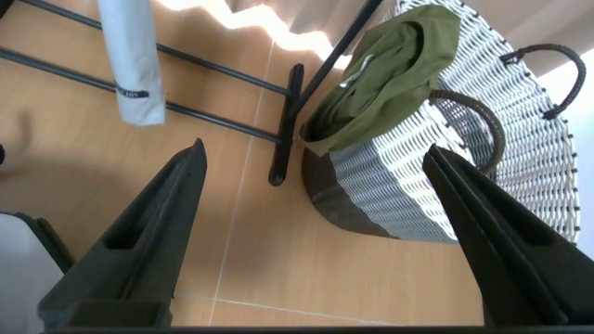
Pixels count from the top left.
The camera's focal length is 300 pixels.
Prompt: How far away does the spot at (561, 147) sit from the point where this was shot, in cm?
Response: 53.1 cm

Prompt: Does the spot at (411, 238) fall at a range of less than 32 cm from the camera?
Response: No

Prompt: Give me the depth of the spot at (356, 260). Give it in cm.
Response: 79.4 cm

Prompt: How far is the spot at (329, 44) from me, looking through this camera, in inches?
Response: 36.7 in

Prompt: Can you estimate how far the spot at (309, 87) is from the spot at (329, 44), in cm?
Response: 35.0 cm

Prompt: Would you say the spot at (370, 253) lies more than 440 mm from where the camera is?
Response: Yes

